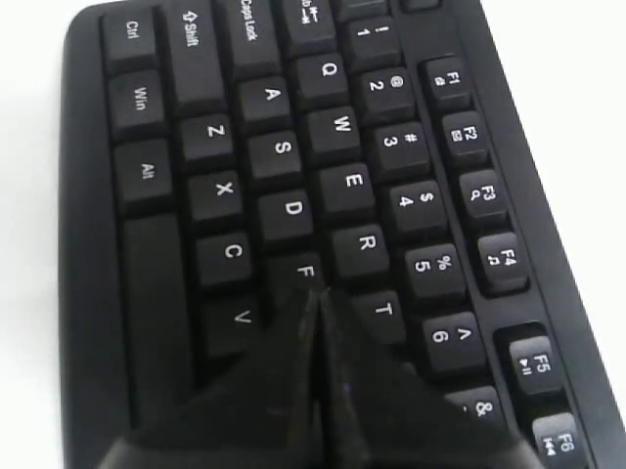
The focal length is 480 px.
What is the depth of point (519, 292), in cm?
13.3
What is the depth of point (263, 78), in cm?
14.9
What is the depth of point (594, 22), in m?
0.173
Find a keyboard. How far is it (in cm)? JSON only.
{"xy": [261, 149], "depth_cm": 14.2}
